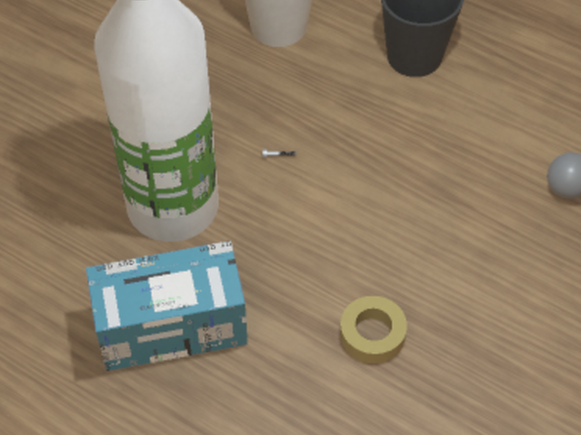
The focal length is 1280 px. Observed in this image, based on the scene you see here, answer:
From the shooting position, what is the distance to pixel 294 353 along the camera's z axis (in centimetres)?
112.2

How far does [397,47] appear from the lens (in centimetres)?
125.3

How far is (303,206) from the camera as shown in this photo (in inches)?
47.45

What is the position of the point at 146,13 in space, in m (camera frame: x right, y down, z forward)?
(-0.109, -0.154, 0.961)

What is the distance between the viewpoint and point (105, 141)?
1248mm

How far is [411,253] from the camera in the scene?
1.18 m

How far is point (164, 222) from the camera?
1.16m

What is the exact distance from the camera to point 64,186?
121.8 centimetres

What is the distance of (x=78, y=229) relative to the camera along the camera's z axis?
3.909 ft

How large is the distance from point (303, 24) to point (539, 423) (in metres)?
0.47

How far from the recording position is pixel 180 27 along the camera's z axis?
0.98 metres

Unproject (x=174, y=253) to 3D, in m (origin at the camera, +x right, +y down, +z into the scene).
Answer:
(-0.099, 0.031, 1.089)

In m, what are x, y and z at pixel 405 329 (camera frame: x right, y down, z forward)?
(0.099, 0.097, 1.113)
